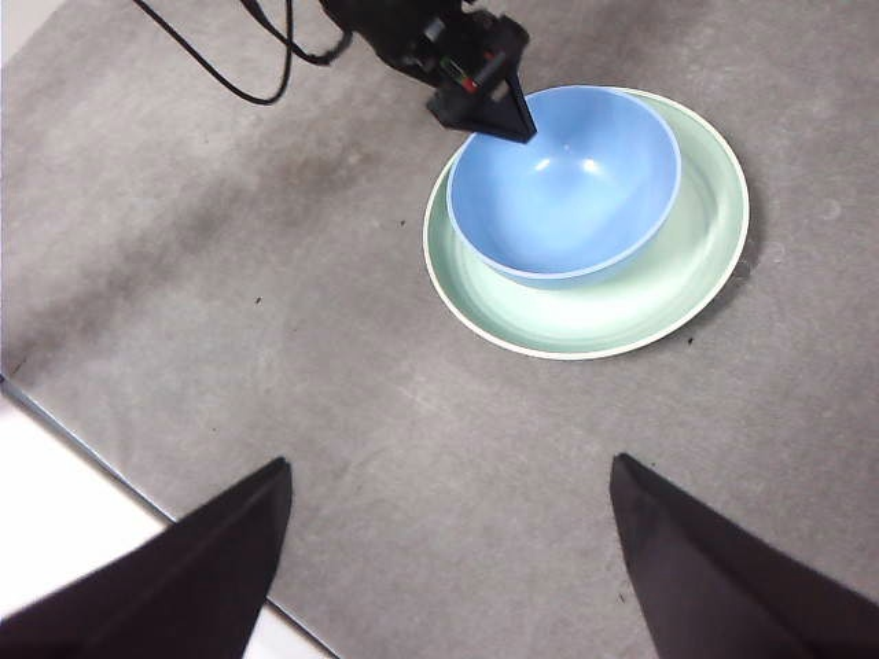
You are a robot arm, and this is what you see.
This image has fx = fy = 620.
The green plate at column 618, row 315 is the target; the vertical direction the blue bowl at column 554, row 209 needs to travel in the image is down.
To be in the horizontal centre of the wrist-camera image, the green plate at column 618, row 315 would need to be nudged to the left.
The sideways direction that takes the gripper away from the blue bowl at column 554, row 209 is left.
